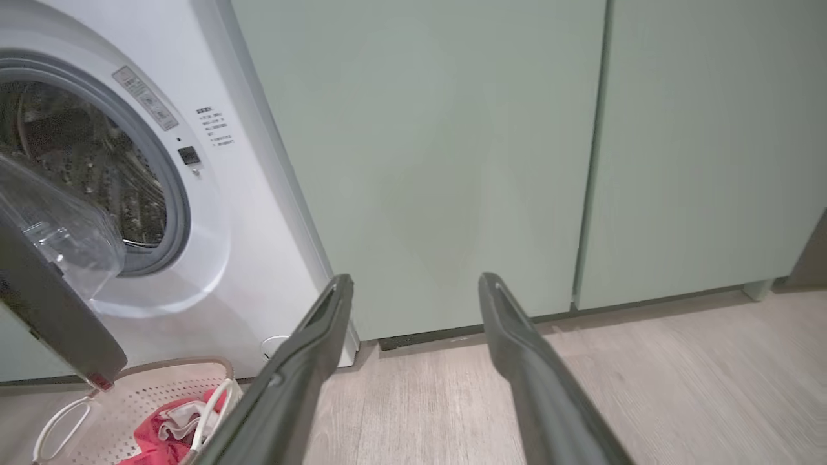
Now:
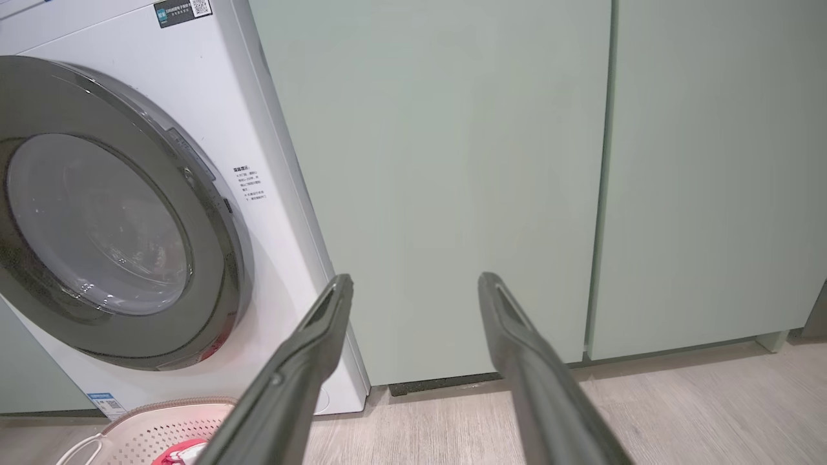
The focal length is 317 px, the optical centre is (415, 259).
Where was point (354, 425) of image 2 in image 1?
[345, 379]
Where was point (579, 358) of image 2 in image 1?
[566, 308]
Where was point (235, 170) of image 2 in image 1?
[198, 112]
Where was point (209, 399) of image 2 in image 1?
[196, 359]
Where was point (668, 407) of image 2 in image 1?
[652, 354]
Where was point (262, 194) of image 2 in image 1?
[230, 138]
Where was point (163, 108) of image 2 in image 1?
[111, 42]
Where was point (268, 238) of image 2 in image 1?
[241, 189]
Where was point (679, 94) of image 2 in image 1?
[682, 22]
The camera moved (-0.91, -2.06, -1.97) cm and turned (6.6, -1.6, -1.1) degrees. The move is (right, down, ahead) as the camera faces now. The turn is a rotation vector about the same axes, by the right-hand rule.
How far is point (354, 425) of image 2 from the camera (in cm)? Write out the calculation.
Match in image 1: (345, 379)
Lens distortion: small
With the camera's turn undone = (345, 379) rotated by (-6.6, 1.6, 1.1) degrees = (348, 421)
Parallax in x = 348 − 354 = -6 px, too small to triangulate
Depth by eye ≈ 67.4 cm
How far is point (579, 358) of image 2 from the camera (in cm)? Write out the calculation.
Match in image 1: (566, 308)
Lens distortion: small
With the camera's turn undone = (566, 308) rotated by (-6.6, 1.6, 1.1) degrees = (580, 350)
Parallax in y = 350 − 358 = -8 px, too small to triangulate
Depth by eye ≈ 61.4 cm
